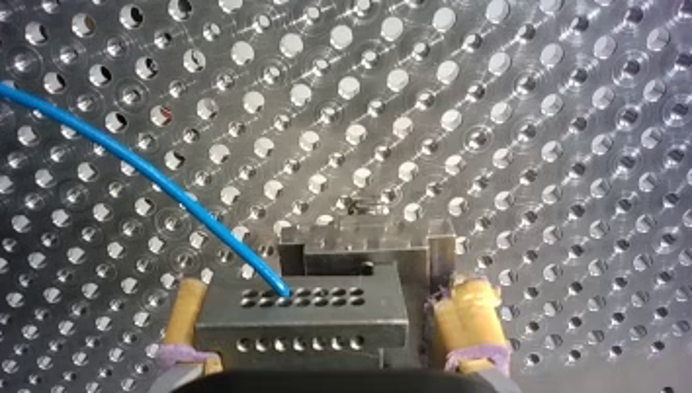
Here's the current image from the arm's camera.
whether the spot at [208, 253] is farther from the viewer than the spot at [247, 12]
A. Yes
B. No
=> A.
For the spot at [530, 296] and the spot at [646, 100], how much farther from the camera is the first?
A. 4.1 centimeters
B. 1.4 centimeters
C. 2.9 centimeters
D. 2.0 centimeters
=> A.
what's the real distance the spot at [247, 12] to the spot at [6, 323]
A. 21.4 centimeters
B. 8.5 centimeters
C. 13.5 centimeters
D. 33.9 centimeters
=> A.
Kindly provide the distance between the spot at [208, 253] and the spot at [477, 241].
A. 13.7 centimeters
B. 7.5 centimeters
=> A.
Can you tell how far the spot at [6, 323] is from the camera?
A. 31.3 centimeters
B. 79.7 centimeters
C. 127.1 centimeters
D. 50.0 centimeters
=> A.
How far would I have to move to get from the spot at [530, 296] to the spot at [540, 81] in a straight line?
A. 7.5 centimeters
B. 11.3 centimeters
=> B.
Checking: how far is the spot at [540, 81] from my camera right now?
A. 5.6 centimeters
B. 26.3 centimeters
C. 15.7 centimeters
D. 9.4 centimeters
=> B.
